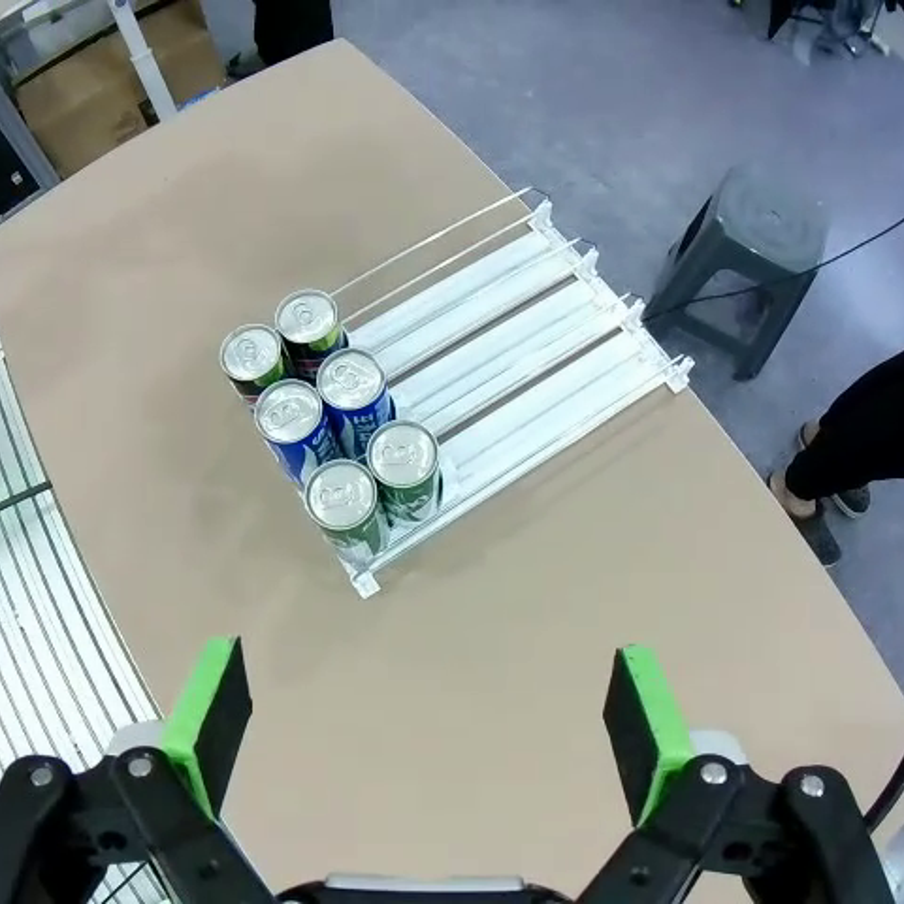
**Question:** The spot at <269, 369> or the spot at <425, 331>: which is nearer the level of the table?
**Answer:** the spot at <425, 331>

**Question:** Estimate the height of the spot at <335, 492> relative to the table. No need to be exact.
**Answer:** 14 centimetres

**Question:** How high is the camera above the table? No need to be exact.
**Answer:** 60 centimetres

